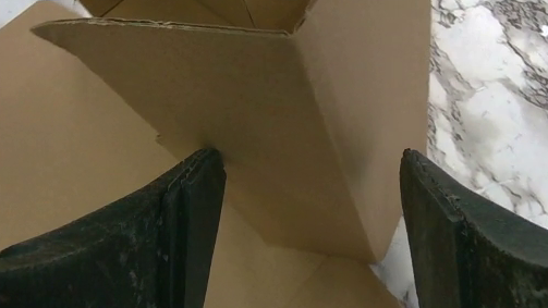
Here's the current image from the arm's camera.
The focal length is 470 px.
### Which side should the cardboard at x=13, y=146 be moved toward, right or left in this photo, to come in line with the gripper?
Right.

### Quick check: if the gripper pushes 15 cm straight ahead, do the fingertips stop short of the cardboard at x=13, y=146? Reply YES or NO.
NO.

